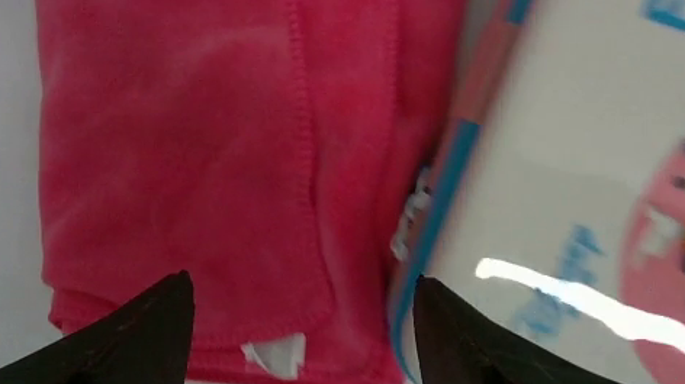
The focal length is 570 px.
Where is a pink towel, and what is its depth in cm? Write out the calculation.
Location: (250, 25)
Edge pixels: (42, 134), (434, 134)
Size in the image = 434 - 42 = 392 px
True size ≈ 15.6 cm
Distance from the camera = focal length * true size / size in the image = 570 * 15.6 / 392 = 22.7 cm
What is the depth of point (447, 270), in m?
0.172
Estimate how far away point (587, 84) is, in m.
0.159
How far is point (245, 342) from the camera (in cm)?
22.6
